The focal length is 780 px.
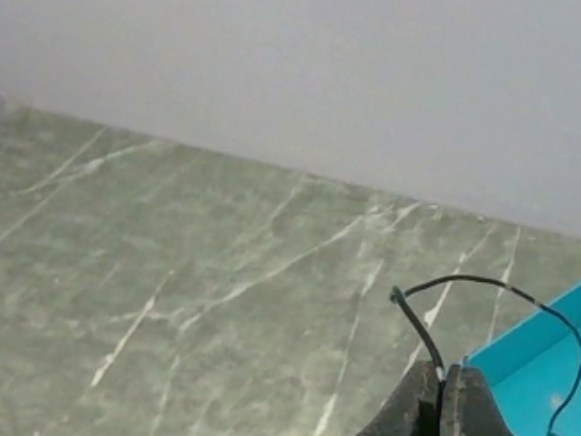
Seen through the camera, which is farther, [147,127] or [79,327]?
[147,127]

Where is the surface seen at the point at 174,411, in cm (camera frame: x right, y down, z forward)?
(-8.0, 13.8, 57.5)

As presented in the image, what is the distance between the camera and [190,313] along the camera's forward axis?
2.040 ft

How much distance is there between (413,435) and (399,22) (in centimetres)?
40.1

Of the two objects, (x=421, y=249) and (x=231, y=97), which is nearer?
(x=421, y=249)

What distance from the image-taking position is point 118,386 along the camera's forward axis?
606 mm

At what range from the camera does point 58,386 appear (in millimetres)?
628

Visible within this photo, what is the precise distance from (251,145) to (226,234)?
0.263ft

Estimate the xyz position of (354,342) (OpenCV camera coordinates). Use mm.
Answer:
(46, 88, 552)

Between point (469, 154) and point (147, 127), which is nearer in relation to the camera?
point (469, 154)

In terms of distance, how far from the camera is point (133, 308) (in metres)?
0.646

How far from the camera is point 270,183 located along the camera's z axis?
673 millimetres

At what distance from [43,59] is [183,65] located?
17.9 centimetres

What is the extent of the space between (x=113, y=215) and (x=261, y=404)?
0.247 m

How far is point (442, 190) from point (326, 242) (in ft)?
0.327

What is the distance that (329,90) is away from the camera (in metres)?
0.565

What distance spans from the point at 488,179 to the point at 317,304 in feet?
0.513

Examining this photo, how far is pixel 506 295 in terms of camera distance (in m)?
0.527

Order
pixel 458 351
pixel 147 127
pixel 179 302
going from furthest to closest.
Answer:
pixel 147 127 > pixel 179 302 > pixel 458 351

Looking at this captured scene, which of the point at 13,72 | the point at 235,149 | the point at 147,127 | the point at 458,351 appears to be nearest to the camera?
the point at 458,351

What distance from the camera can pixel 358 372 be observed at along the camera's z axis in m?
0.536

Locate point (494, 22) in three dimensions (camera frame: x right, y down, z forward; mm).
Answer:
(113, -109, 427)

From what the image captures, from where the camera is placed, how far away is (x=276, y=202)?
658 millimetres
